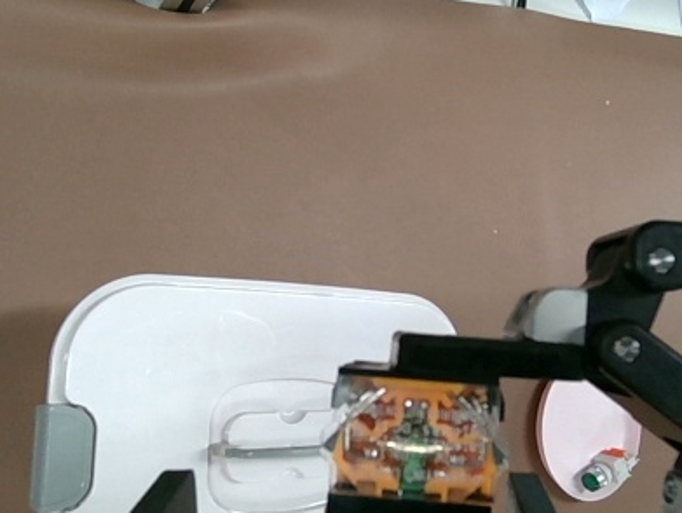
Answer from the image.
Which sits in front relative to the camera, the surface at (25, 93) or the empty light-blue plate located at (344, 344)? not visible
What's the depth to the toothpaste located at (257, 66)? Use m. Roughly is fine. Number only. not in frame
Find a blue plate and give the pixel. not in the image
How far does the camera sit from the switch located at (414, 444)? Use m. Roughly is fine. Number only. 0.15
